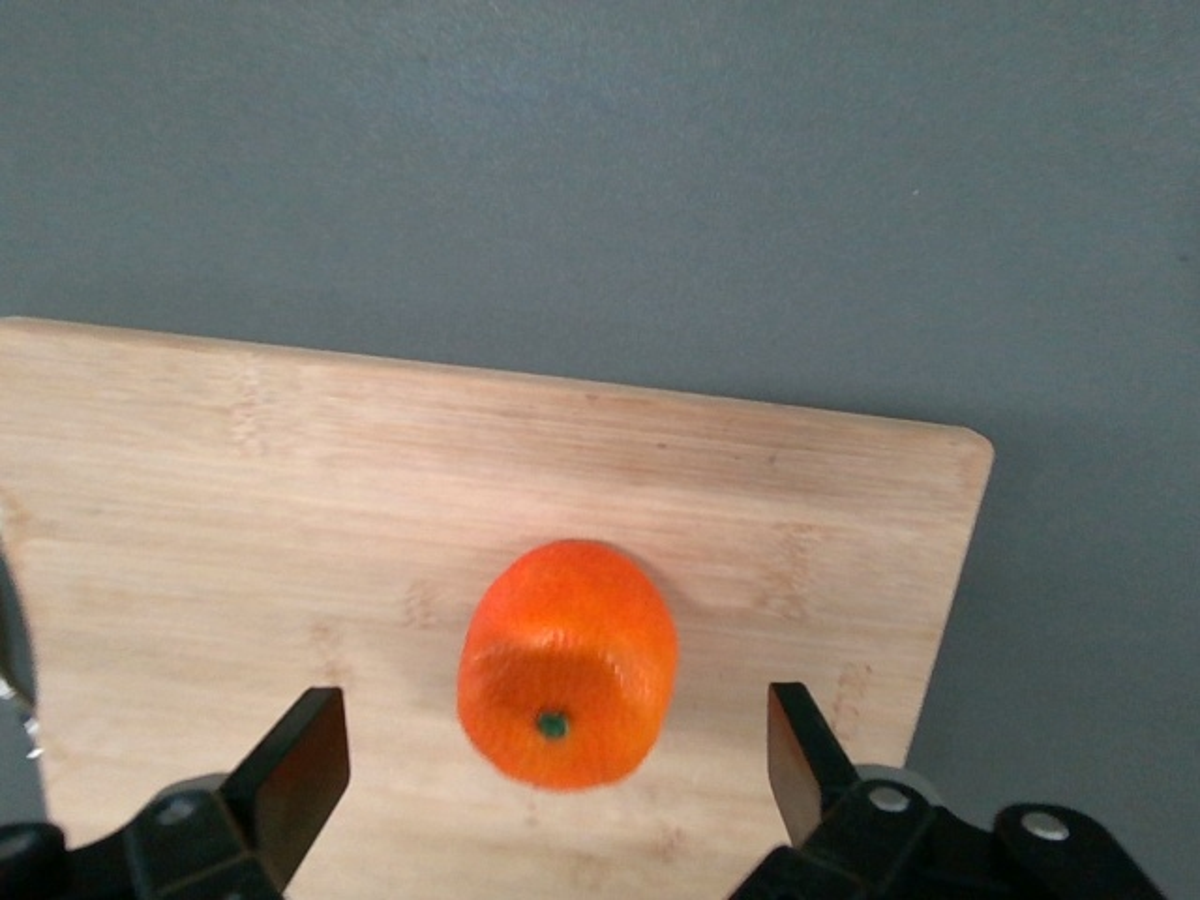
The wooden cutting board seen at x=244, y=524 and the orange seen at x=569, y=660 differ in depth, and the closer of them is the orange.
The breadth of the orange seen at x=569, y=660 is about 63 mm.
